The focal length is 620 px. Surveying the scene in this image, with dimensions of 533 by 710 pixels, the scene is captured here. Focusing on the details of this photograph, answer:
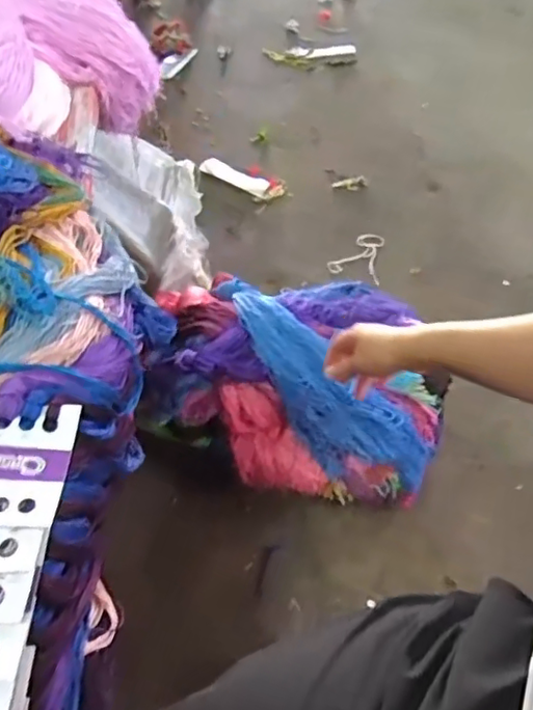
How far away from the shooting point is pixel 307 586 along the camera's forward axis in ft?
3.19

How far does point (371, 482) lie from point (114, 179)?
0.66 metres

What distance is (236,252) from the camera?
1414mm

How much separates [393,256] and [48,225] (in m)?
1.04

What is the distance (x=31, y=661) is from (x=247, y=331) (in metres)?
0.63

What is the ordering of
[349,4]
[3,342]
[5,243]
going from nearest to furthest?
[3,342] → [5,243] → [349,4]

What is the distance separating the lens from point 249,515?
3.381 ft

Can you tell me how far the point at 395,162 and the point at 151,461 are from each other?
43.25 inches

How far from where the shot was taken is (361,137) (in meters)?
1.66

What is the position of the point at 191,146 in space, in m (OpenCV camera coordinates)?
(-0.201, -0.559, 1.625)

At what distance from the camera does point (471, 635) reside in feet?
1.29

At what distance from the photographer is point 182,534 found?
935mm

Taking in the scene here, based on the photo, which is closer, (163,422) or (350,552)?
(163,422)

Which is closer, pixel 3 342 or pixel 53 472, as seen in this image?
pixel 53 472

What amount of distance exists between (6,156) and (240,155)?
1207 millimetres

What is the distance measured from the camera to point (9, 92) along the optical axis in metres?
0.51

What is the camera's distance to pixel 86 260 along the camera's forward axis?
0.48 m

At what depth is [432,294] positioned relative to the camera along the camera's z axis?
137.4 centimetres

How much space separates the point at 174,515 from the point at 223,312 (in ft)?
1.05

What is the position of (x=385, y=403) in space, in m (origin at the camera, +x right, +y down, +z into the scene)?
(0.181, 0.072, 0.951)

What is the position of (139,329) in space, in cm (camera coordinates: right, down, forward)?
(-9.8, -2.0, 47.6)

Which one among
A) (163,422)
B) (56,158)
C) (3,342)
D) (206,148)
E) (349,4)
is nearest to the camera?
(3,342)

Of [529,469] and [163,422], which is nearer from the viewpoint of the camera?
[163,422]
